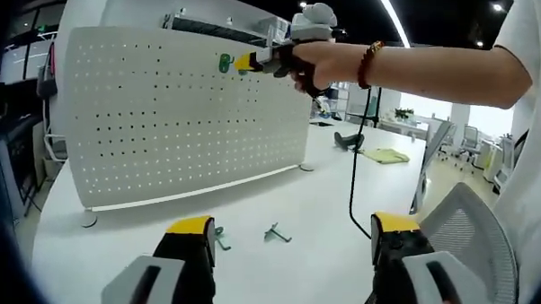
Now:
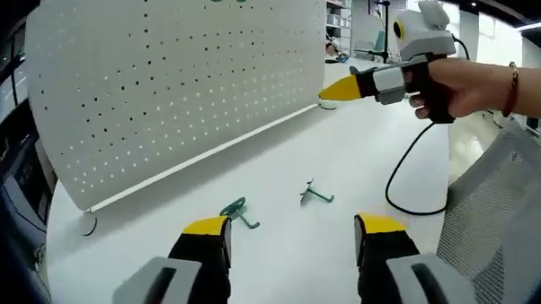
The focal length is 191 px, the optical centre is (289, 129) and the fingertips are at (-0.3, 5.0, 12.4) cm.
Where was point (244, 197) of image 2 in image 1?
[222, 227]
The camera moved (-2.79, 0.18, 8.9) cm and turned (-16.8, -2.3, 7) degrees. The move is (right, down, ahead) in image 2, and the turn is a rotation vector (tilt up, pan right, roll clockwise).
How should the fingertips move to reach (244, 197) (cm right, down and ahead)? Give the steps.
Match in image 1: (222, 227)
Lens distortion: too large to triangulate
Depth by eye ≈ 24.4 cm
Right of the camera ≈ -6.2 cm
Down from the camera ≈ 9.3 cm
Offset = (right, down, depth) − fingertips = (-6.2, 9.3, 24.4) − (-0.3, 5.0, 12.4) = (-5.9, 4.3, 12.0) cm
Between the fingers? no
